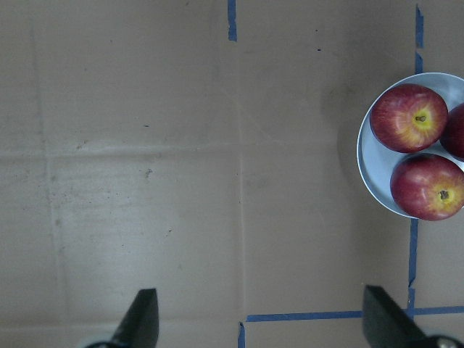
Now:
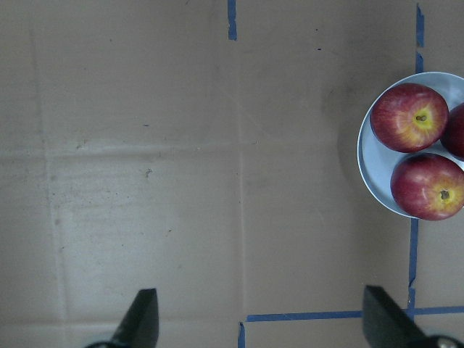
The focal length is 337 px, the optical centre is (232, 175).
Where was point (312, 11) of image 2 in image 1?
[311, 12]
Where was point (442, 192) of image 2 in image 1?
[442, 192]
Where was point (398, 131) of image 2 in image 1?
[397, 131]
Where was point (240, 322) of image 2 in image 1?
[240, 323]
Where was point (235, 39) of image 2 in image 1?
[235, 40]
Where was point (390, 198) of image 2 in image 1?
[390, 198]
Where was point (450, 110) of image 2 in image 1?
[450, 111]
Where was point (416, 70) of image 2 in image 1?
[415, 71]
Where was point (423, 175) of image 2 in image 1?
[422, 175]
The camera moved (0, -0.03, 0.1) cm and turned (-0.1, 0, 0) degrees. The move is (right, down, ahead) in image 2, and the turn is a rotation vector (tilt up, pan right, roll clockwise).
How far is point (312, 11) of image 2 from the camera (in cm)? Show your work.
Same point in image 1: (311, 12)
Lens distortion: small
Corrected for the turn = (311, 12) rotated by (0.1, 0, 0) degrees = (311, 11)
Shift in x = 311 - 312 = -1 px, too small to triangulate
Estimated depth ≈ 41.4 cm
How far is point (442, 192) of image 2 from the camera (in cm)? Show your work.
Same point in image 1: (442, 192)
Lens distortion: small
Corrected for the turn = (442, 192) rotated by (0.1, 0, 0) degrees = (442, 191)
Shift in y = 191 - 192 = -1 px, too small to triangulate
Estimated depth ≈ 37.4 cm
